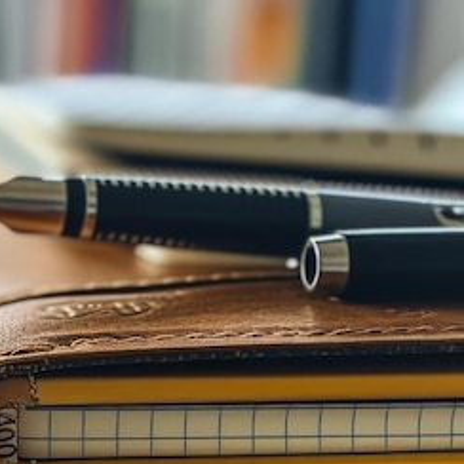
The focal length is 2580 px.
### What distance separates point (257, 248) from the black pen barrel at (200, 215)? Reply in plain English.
Approximately 1.3 centimeters.

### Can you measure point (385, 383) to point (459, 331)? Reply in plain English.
Roughly 1.7 centimeters.

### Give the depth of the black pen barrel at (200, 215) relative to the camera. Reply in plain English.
Depth: 47.9 centimeters.

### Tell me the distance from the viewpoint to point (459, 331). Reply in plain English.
Roughly 44.2 centimeters from the viewpoint.

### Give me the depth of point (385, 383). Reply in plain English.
Roughly 43.7 centimeters.

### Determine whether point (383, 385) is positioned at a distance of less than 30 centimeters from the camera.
Nope.

